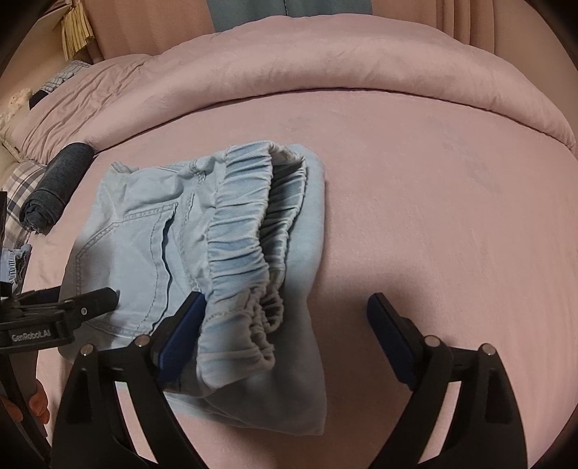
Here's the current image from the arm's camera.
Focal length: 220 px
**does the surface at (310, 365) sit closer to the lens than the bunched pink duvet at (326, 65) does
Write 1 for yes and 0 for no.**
1

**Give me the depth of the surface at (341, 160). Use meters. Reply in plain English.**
The distance between the lens and the surface at (341, 160) is 0.184 m.

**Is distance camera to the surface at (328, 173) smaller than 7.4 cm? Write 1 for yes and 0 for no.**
0

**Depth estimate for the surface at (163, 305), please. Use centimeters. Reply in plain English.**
The range from the camera to the surface at (163, 305) is 12.7 cm.

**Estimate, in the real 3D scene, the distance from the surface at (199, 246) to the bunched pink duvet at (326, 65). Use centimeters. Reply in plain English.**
The actual distance between the surface at (199, 246) and the bunched pink duvet at (326, 65) is close to 29.0 cm.

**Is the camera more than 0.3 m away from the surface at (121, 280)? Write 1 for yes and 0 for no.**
0

